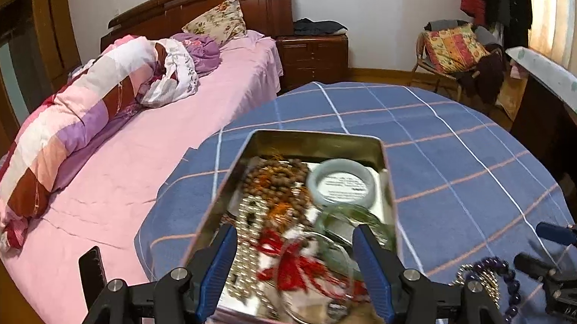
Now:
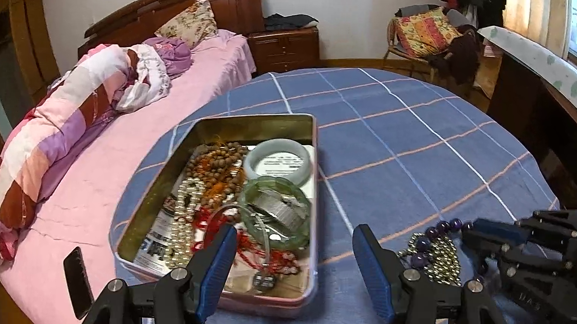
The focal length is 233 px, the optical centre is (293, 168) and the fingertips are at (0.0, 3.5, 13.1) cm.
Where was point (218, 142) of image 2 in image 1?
[276, 156]
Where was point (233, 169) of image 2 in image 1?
[296, 188]
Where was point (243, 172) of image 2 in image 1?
[307, 192]
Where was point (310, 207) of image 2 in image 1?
[387, 237]
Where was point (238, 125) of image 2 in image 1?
[297, 139]
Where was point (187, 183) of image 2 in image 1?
[248, 201]
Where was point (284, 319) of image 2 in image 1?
out of view
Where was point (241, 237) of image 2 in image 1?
[312, 263]
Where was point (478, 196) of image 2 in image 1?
[516, 226]
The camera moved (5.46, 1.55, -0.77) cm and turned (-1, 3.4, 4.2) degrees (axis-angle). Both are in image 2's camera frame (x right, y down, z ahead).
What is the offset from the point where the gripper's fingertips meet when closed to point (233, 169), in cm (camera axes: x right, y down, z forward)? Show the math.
Same point in image 1: (296, 188)
Lens distortion: small
Without the rotation = (296, 188) rotated by (1, -3.4, -4.2) degrees = (283, 184)
Shift in x = 283 − 233 = 50 px
Pixels from centre = 283 − 293 = -10 px
Depth = (focal length × move right − pixels from centre × move ahead) / shift = (233 × 5.46 − (-10) × (-0.77)) / 50 = (1272.18 − 7.7) / 50 = 1264.48 / 50 = 25.3 cm
Right of the camera ≈ -6.7 cm
Down from the camera ≈ 0.1 cm
Offset = (right, down, depth) − fingertips = (-6.7, 0.1, 25.3) − (0.0, 3.5, 13.1) = (-6.7, -3.4, 12.2) cm
Between the fingers? no
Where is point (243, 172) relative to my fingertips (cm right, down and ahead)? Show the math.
Same point in image 1: (307, 192)
Lens distortion: small
Without the rotation = (307, 192) rotated by (1, -3.4, -4.2) degrees = (295, 187)
Shift in x = 295 − 243 = 52 px
Pixels from centre = 295 − 293 = 2 px
Depth = (focal length × move right − pixels from centre × move ahead) / shift = (233 × 5.46 − 2 × (-0.77)) / 52 = (1272.18 − (-1.54)) / 52 = 1273.72 / 52 = 24.5 cm
Right of the camera ≈ -5.4 cm
Down from the camera ≈ 0.4 cm
Offset = (right, down, depth) − fingertips = (-5.4, 0.4, 24.5) − (0.0, 3.5, 13.1) = (-5.4, -3.1, 11.4) cm
Between the fingers? no
